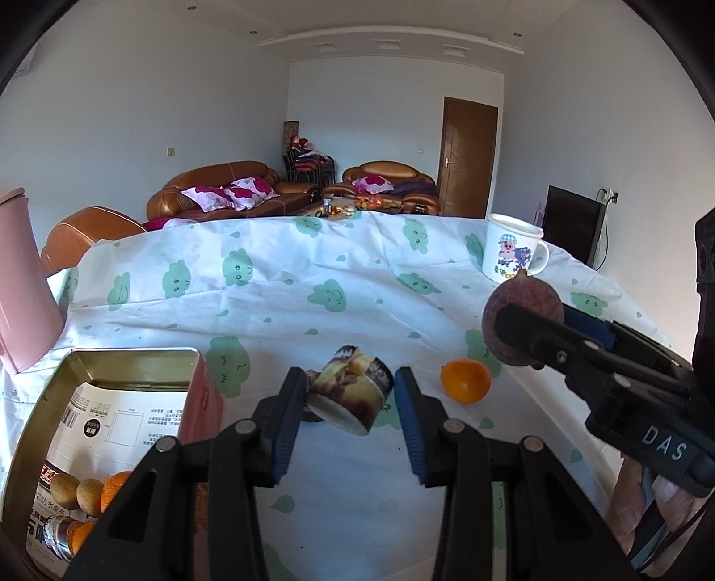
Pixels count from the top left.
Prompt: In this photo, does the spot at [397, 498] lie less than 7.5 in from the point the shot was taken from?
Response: Yes

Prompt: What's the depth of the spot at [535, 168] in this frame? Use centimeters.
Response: 222.2 cm

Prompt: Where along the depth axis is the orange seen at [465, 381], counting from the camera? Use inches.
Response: 7.3 in

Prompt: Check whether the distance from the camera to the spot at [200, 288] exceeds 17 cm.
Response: Yes

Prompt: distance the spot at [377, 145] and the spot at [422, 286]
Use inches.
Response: 168.5 in

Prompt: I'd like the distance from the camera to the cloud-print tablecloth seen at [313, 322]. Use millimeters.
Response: 279 mm

